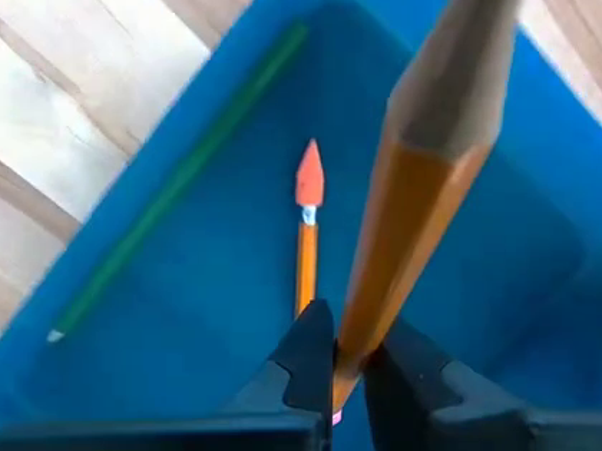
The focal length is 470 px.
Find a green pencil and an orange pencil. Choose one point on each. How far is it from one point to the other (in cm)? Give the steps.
Green pencil: at (248, 95), depth: about 17.5 cm
Orange pencil: at (308, 176), depth: about 18.3 cm
Difference across the image: about 3.7 cm
Depth difference = 18.3 - 17.5 = 0.8 cm
Total distance = sqrt(difference across the image^2 + depth difference^2) = sqrt(3.7^2 + 0.8^2) = 3.8 cm
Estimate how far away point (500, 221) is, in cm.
20.0
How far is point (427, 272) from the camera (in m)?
0.21
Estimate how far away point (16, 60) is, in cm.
16.6
